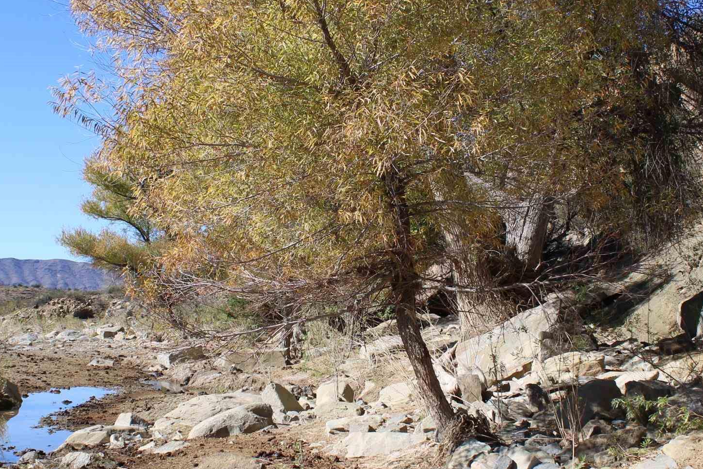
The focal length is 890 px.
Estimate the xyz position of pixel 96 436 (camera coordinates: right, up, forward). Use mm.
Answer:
(-3215, -2544, 11131)

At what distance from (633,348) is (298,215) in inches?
245

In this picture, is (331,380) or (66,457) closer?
(66,457)

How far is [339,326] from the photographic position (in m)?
15.4

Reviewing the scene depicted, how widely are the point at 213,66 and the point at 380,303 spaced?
273cm

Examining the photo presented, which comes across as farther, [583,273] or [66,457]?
[66,457]

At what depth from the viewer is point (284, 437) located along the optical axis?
10487 millimetres

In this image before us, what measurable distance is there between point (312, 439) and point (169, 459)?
1635 millimetres

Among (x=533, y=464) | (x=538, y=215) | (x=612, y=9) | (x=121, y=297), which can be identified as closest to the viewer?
(x=533, y=464)

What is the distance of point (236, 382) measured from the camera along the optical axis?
15.9 m

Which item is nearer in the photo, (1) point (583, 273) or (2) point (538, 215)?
(1) point (583, 273)

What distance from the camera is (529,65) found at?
7.36 metres

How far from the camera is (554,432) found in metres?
8.39

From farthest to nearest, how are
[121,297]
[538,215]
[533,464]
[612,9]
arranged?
[121,297], [538,215], [612,9], [533,464]

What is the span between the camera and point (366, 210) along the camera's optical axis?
6.95 metres

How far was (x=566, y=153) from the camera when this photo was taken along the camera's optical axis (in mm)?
7945

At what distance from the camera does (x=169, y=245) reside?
8718 millimetres

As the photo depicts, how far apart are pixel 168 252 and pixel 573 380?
433 centimetres

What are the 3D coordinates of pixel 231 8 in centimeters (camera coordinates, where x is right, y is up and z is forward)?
(-95, 178, 703)

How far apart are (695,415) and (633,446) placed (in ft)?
1.99

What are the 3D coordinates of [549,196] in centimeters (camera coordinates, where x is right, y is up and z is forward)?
(198, 38, 903)

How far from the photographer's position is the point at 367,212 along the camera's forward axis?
697cm

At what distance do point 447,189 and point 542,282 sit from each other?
46.0 inches
